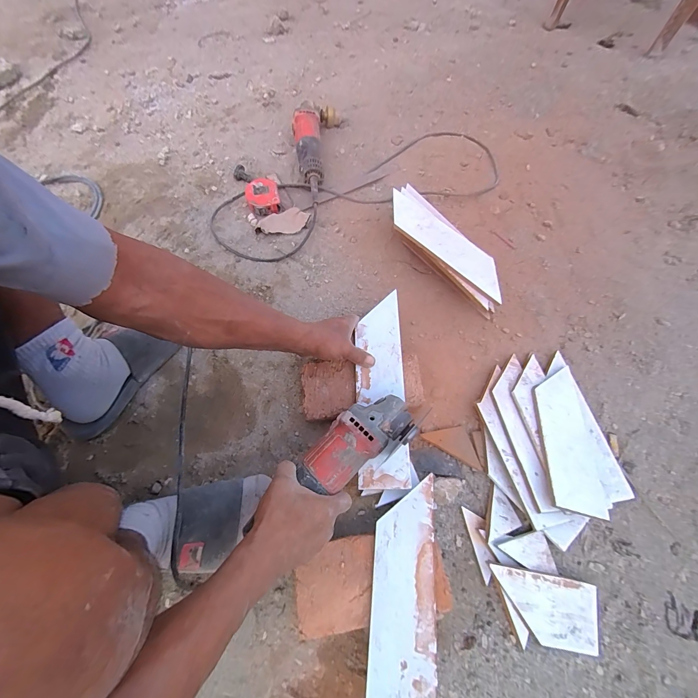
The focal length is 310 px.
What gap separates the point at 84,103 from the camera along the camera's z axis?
37.29 inches

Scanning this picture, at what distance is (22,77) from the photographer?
1027mm

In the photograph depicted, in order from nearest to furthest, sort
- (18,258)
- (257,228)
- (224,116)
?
(18,258) → (257,228) → (224,116)

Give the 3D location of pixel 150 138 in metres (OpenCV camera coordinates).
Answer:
(-0.529, -0.560, 0.840)

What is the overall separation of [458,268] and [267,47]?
114.5 centimetres

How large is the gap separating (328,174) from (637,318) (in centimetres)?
72.8

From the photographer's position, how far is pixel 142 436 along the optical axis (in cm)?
51.0

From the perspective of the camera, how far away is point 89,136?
84.4cm

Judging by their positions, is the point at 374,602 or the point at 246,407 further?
the point at 246,407

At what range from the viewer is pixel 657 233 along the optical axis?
0.695 m

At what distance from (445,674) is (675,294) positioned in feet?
2.453

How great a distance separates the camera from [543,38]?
38.95 inches

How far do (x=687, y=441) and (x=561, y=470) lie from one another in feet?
0.823

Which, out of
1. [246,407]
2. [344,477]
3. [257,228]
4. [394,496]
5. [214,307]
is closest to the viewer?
[214,307]

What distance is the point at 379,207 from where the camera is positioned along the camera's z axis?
0.742m

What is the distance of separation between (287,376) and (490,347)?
0.371 m

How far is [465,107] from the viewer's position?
89.5cm

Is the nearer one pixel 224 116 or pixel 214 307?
pixel 214 307

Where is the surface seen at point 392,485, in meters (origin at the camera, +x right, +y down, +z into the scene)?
(0.059, 0.185, 0.429)

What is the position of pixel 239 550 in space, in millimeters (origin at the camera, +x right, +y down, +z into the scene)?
(-101, 186, 291)

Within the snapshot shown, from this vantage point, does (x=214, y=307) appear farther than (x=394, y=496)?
No

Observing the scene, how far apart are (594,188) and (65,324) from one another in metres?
1.082

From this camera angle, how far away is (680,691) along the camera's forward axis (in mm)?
357
